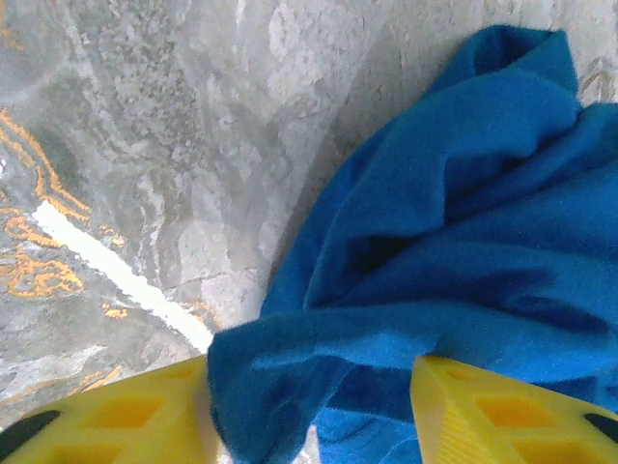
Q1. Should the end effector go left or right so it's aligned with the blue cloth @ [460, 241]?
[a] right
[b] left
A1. [a] right

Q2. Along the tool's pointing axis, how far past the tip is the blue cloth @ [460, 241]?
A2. 1.9 cm

